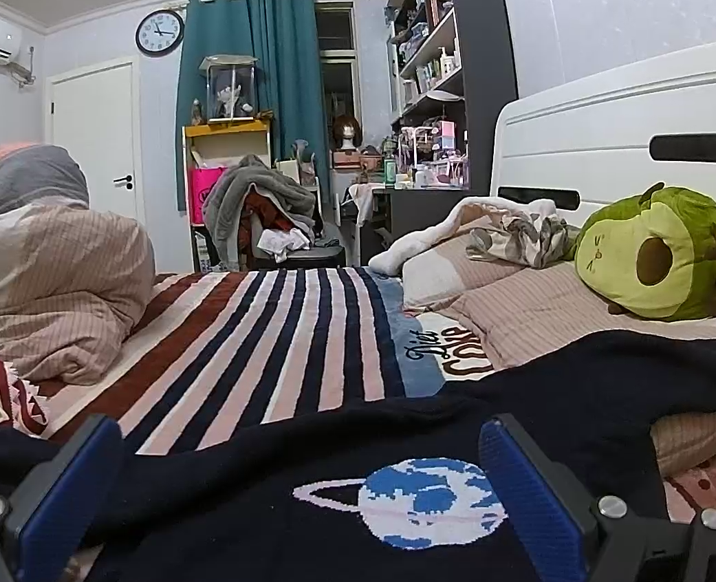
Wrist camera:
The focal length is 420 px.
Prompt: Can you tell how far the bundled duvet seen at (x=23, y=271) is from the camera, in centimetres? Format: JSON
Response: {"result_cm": 59.1}

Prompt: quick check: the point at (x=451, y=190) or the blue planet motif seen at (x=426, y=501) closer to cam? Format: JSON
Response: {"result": "blue planet motif seen at (x=426, y=501)"}

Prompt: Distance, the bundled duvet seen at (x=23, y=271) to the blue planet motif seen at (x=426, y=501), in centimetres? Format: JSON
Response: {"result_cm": 74.8}

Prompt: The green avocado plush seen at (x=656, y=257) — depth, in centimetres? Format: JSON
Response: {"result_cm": 58.2}

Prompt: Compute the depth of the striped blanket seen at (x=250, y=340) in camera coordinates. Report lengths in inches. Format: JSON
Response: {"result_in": 32.5}

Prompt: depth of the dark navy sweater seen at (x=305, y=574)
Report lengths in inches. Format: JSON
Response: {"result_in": 10.6}

